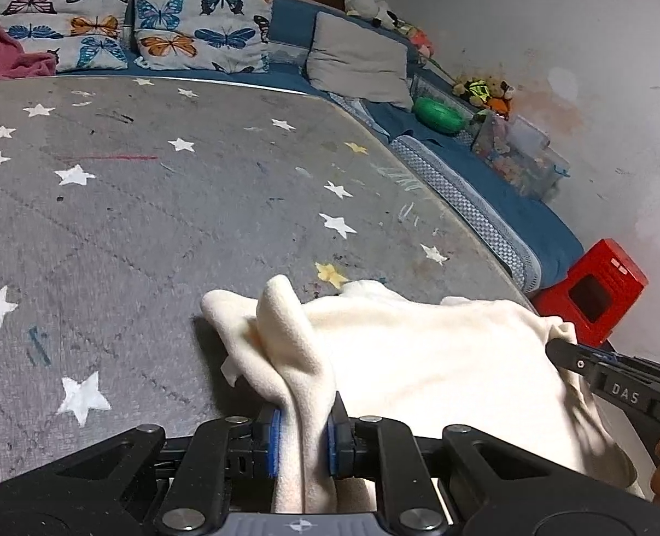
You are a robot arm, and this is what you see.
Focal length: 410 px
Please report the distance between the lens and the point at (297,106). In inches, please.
The point at (297,106) has a depth from the camera of 18.8 in.
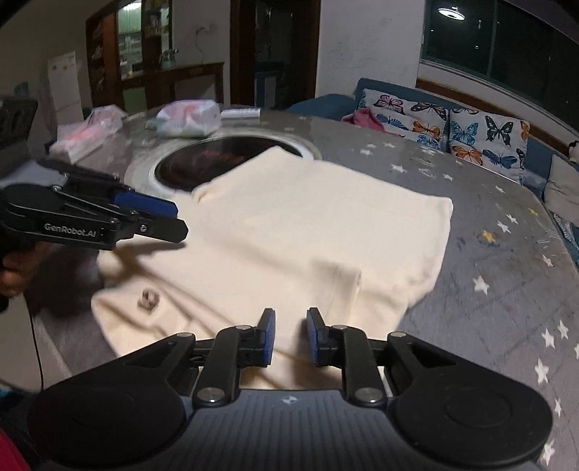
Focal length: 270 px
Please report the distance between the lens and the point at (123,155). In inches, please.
The point at (123,155) has a depth from the camera of 17.1 in.
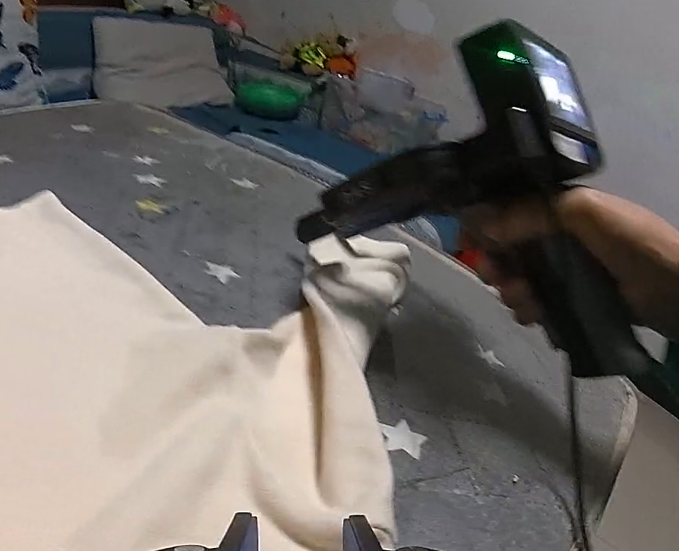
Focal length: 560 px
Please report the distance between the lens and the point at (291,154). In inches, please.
The point at (291,154) has a depth from the camera of 69.2 in.
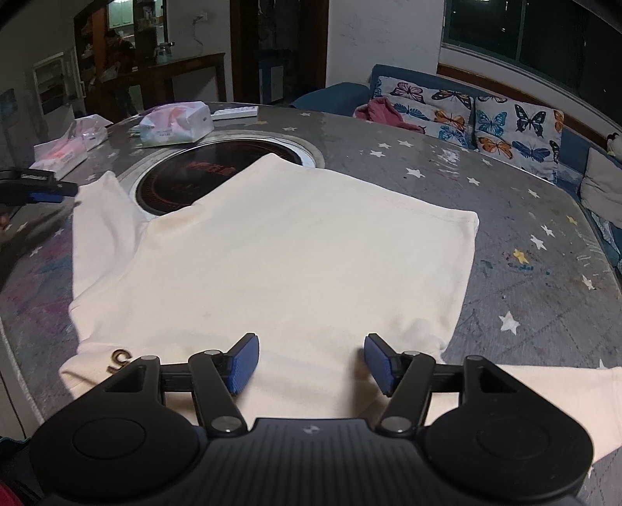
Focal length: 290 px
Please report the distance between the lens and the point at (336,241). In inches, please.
The point at (336,241) has a depth from the camera of 10.0 in.
